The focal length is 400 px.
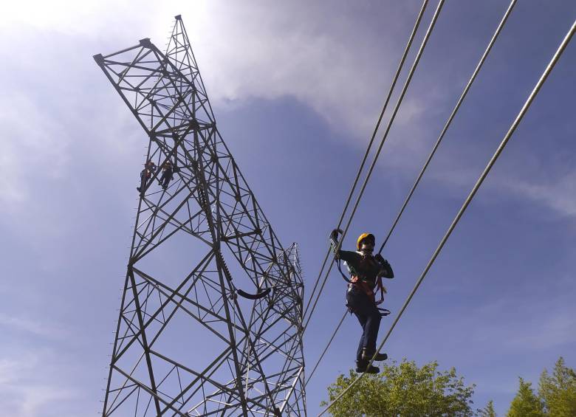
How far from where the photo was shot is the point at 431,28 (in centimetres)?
297

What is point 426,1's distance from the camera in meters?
2.93

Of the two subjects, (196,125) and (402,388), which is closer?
(196,125)

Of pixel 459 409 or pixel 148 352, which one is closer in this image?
pixel 148 352

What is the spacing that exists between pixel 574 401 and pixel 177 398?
22.6 m

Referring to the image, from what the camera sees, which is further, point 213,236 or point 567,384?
point 567,384

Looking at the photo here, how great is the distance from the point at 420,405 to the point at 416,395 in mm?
469

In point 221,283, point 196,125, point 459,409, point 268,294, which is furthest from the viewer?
point 459,409

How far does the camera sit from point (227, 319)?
7.29 meters

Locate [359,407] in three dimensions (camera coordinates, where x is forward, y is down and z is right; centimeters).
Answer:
(1970, 968, 347)

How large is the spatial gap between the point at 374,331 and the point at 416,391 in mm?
17303

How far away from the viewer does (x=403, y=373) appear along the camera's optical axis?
20344 millimetres

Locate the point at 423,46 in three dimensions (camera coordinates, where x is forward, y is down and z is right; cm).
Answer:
(312, -125, 105)

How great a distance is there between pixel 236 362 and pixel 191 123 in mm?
5431

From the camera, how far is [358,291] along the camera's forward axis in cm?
505

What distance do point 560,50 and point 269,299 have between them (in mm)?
10032

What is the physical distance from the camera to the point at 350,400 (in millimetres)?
19969

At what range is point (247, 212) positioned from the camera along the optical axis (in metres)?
10.6

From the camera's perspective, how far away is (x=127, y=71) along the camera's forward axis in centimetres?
949

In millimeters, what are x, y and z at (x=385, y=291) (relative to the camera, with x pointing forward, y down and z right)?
(5129, 1059, 1232)

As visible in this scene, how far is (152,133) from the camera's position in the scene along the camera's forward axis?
9.47 m

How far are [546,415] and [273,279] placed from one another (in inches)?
787

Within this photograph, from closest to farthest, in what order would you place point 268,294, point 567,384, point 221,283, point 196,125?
1. point 221,283
2. point 196,125
3. point 268,294
4. point 567,384
